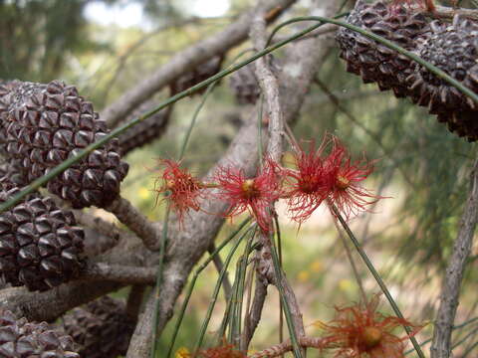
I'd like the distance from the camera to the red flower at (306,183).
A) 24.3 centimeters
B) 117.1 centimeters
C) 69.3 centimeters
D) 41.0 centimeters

A

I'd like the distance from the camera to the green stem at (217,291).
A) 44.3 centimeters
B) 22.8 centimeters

B

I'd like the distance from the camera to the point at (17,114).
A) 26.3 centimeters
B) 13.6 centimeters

A

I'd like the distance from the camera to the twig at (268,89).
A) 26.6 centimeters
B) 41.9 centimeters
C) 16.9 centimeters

A

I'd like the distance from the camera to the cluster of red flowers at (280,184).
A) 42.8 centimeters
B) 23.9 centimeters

B

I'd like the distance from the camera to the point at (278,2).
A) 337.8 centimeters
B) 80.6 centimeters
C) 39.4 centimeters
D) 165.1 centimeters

C

